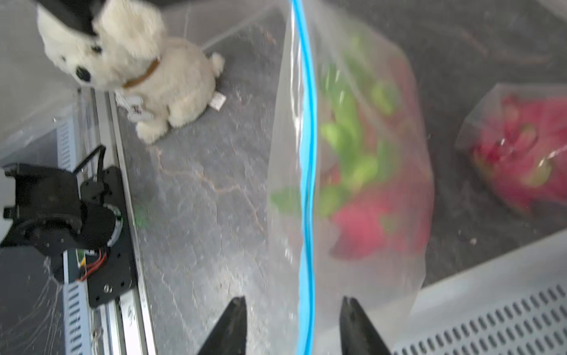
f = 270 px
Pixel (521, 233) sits 303 mm from the camera.
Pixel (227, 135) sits 447 mm from the camera.
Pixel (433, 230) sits 329 mm from the camera.
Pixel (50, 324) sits 429 mm from the camera.
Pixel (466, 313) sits 296 mm from the camera.
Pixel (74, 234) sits 364 mm from the camera.
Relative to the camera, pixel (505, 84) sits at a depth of 352 mm.
